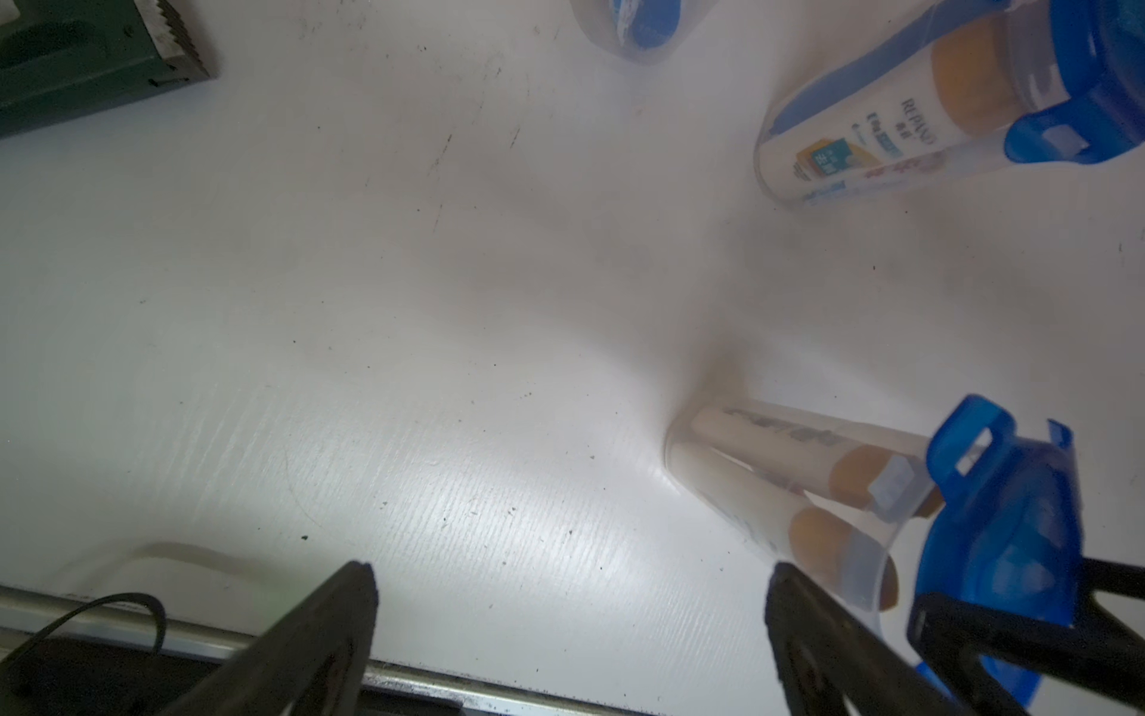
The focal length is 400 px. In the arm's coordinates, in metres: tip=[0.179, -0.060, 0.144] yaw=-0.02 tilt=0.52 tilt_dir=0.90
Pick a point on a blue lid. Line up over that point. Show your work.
Blue lid: at (1003, 543)
Going straight down, the gripper lands at: (491, 441)
Gap right in the image: about 0.134 m
Gap up in the image: about -0.005 m
Image right, in the arm's axes = (cos(yaw), sin(yaw)) = (cos(-0.02), sin(-0.02)) = (1.000, -0.020)
Image up, in the arm's axes = (-sin(yaw), cos(yaw)) = (0.020, 1.000)
Move = gap right * image right + gap up * image up = 0.134 * (1.000, -0.020) + (-0.005) * (0.020, 1.000) = (0.134, -0.008) m
New position = tip + move = (0.179, -0.060) + (0.134, -0.008) = (0.313, -0.068) m
Length of the move = sqrt(0.134^2 + (-0.008)^2) = 0.134 m
Already lined up (within 0.02 m)? 0.134 >= 0.02, so no
